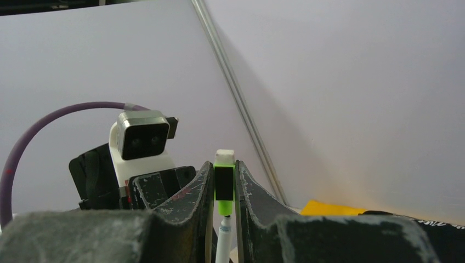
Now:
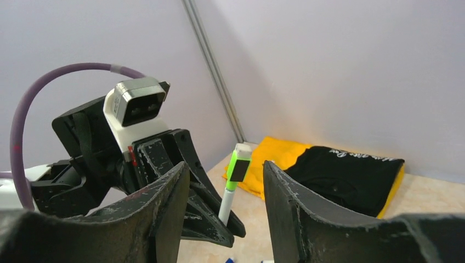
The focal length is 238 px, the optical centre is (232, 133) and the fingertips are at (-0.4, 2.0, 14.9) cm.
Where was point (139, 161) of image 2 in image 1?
[133, 196]
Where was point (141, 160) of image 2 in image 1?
[135, 195]
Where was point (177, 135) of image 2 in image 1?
[179, 170]
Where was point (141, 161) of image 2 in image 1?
[135, 197]
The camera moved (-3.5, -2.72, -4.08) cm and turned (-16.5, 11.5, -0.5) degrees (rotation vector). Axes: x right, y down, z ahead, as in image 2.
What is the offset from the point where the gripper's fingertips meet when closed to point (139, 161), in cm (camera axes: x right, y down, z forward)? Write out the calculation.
Same point in image 1: (133, 196)
Lens distortion: small
With the camera's turn undone = (133, 196) rotated by (16.5, -11.5, 0.5) degrees = (75, 128)
Disparity in x = 75 - 139 = -64 px
Pixels from centre = 75 - 232 = -157 px
Depth = (focal length × move right - pixels from centre × move ahead) / disparity = (238 × (-3.5) - (-157) × (-4.08)) / (-64) = (-833 - 640.56) / (-64) = -1473.56 / (-64) = 23.0 cm
Right of the camera = (x - centre x) × depth / focal length = (139 - 232) × 23.0 / 238 = -9.0 cm
Down from the camera = (y - centre y) × depth / focal length = (161 - 133) × 23.0 / 238 = 2.7 cm
Offset = (right, down, depth) - fingertips = (-9.0, 2.7, 23.0) - (-0.4, 2.0, 14.9) = (-8.6, 0.7, 8.1) cm
Between the fingers? no
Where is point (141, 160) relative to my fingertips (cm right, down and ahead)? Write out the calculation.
Same point in image 1: (135, 195)
Lens distortion: small
With the camera's turn undone = (135, 195) rotated by (16.5, -11.5, 0.5) degrees = (78, 127)
Disparity in x = 78 - 141 = -63 px
Pixels from centre = 78 - 232 = -154 px
Depth = (focal length × move right - pixels from centre × move ahead) / disparity = (238 × (-3.5) - (-154) × (-4.08)) / (-63) = (-833 - 628.32) / (-63) = -1461.32 / (-63) = 23.2 cm
Right of the camera = (x - centre x) × depth / focal length = (141 - 232) × 23.2 / 238 = -8.9 cm
Down from the camera = (y - centre y) × depth / focal length = (160 - 133) × 23.2 / 238 = 2.6 cm
Offset = (right, down, depth) - fingertips = (-8.9, 2.6, 23.2) - (-0.4, 2.0, 14.9) = (-8.5, 0.6, 8.3) cm
Between the fingers? no
